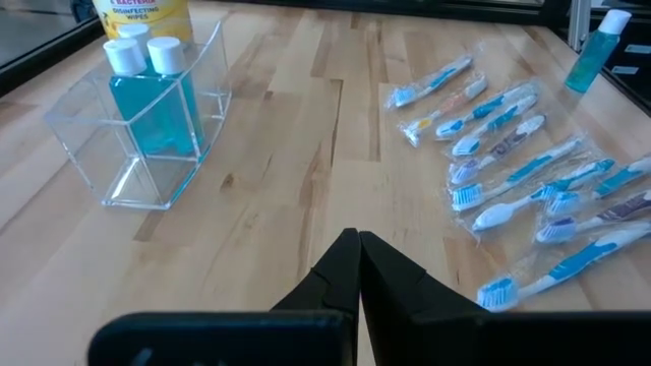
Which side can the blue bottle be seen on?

right

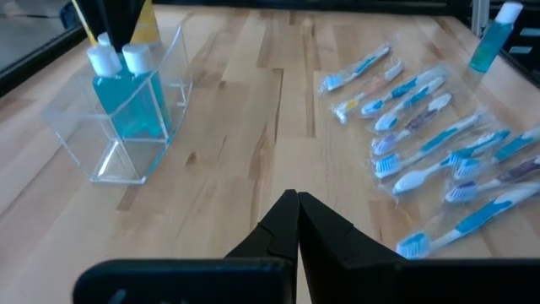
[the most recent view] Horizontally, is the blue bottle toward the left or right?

right

